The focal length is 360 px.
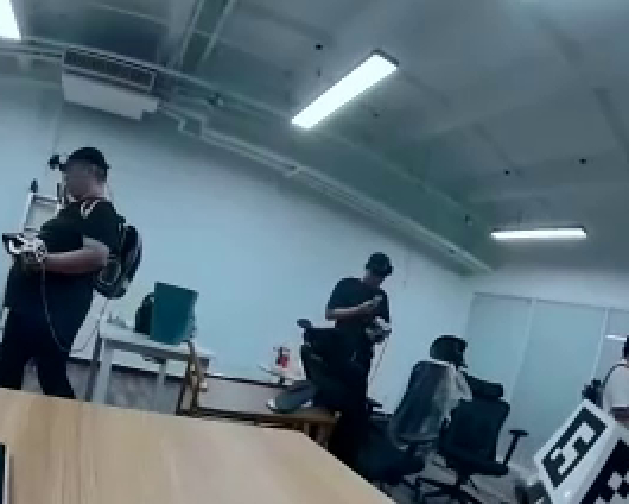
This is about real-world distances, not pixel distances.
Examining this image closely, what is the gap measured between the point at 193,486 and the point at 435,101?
452.8 centimetres

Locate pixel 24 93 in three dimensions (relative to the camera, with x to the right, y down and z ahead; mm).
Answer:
(-2953, -2016, 3216)

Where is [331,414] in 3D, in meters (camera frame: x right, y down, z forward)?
(0.104, 0.718, 1.545)

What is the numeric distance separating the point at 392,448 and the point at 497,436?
153.4cm

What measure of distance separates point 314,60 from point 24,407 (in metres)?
4.04

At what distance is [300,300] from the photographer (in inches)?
181.85

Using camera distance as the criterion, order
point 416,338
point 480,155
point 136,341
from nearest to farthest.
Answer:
1. point 136,341
2. point 480,155
3. point 416,338

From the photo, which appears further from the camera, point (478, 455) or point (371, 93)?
point (371, 93)

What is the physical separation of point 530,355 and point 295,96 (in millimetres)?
4596

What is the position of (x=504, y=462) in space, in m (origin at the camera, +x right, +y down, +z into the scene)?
(1.534, 1.433, 2.419)

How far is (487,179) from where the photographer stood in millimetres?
5487

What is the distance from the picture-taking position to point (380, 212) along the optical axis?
510.5 centimetres

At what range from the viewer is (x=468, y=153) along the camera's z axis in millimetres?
4981

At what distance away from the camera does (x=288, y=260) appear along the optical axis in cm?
459.8

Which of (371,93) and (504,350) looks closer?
(371,93)

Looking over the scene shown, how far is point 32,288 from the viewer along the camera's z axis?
4.345 feet

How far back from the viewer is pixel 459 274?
6.29 m

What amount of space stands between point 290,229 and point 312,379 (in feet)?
10.06

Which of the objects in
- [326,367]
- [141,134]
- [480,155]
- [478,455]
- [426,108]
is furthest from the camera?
[480,155]

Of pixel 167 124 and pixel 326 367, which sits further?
pixel 167 124

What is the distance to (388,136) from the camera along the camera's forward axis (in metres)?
5.08

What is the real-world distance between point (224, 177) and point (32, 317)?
10.595 ft

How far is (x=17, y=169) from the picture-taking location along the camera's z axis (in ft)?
10.12
